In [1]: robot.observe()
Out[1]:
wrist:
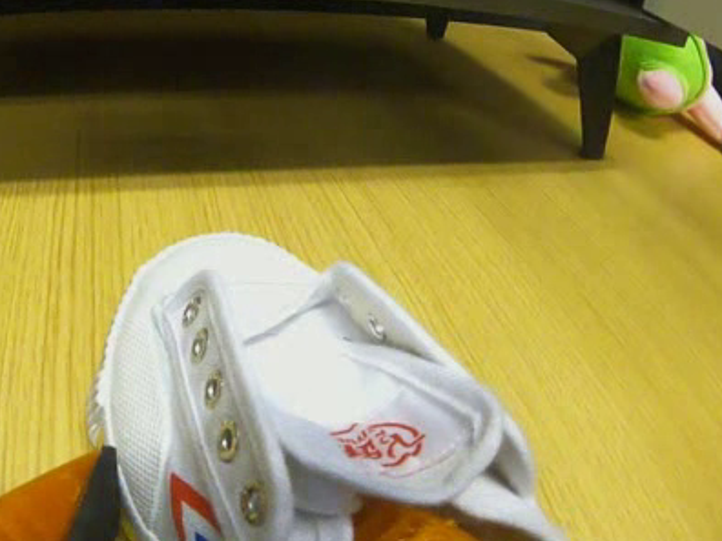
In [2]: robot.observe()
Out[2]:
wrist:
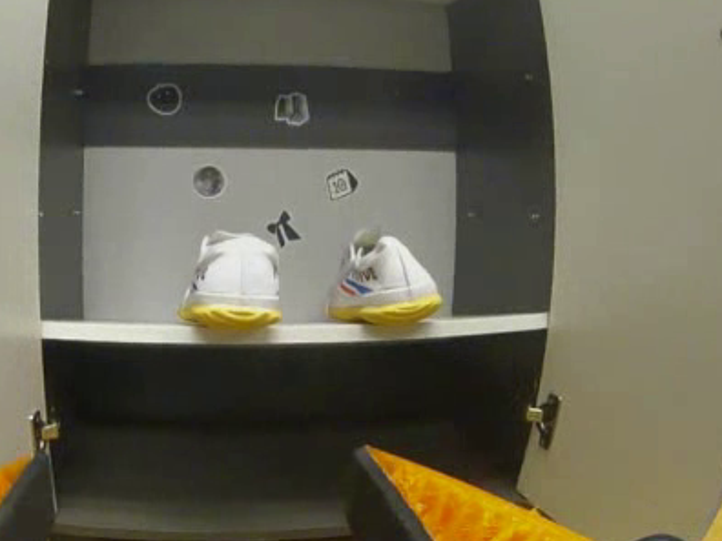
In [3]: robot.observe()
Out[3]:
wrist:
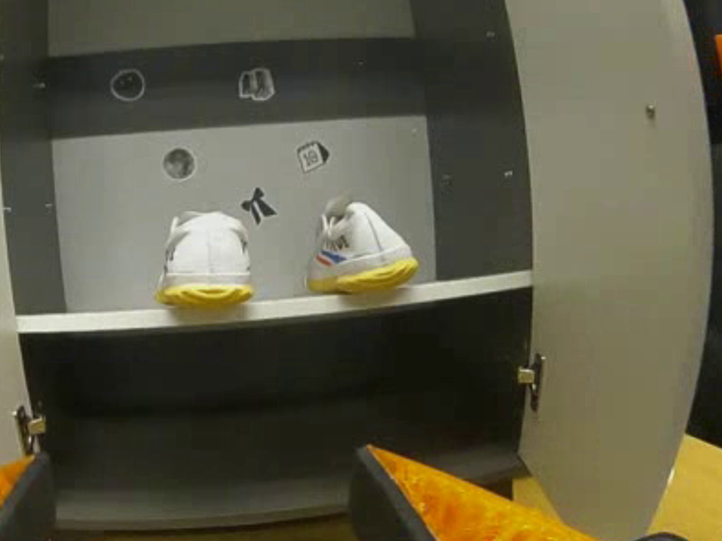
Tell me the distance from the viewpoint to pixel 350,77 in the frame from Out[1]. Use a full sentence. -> In camera coordinates, pixel 350,77 in the frame from Out[1] has a depth of 41.6 centimeters.
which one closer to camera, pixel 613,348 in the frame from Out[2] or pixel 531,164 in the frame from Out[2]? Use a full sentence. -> For pixel 613,348 in the frame from Out[2] versus pixel 531,164 in the frame from Out[2], closer to the camera is pixel 613,348 in the frame from Out[2].
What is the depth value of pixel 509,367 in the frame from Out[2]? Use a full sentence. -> The depth at pixel 509,367 in the frame from Out[2] is 60.6 centimeters.
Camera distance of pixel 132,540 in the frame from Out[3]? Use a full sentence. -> The distance between the lens and pixel 132,540 in the frame from Out[3] is 55.8 centimeters.
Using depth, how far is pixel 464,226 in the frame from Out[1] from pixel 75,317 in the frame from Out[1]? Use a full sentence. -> Going straight from pixel 464,226 in the frame from Out[1] to pixel 75,317 in the frame from Out[1] covers 19.2 centimeters.
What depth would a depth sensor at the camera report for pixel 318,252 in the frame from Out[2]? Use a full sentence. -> By my estimate, pixel 318,252 in the frame from Out[2] is 74.0 centimeters from the camera.
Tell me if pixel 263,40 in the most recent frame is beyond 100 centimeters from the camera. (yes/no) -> no
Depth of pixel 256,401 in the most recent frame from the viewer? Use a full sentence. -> In camera coordinates, pixel 256,401 in the most recent frame has a depth of 71.0 centimeters.
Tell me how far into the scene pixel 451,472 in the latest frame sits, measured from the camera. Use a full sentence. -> Pixel 451,472 in the latest frame sits 52.3 centimeters from the camera.
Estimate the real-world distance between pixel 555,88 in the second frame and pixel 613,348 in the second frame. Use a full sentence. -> Going straight from pixel 555,88 in the second frame to pixel 613,348 in the second frame covers 27.0 centimeters.
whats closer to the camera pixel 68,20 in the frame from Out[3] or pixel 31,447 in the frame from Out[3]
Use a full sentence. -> Weighing pixel 68,20 in the frame from Out[3] against pixel 31,447 in the frame from Out[3] for camera distance, the nearer is pixel 31,447 in the frame from Out[3].
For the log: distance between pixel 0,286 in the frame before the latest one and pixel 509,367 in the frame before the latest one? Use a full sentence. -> Between pixel 0,286 in the frame before the latest one and pixel 509,367 in the frame before the latest one, the distance is 49.2 centimeters.
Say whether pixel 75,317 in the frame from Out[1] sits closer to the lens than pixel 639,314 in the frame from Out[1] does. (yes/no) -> yes
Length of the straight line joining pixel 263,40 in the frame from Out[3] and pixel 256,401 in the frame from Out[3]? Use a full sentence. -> distance from pixel 263,40 in the frame from Out[3] to pixel 256,401 in the frame from Out[3] is roughly 51.6 centimeters
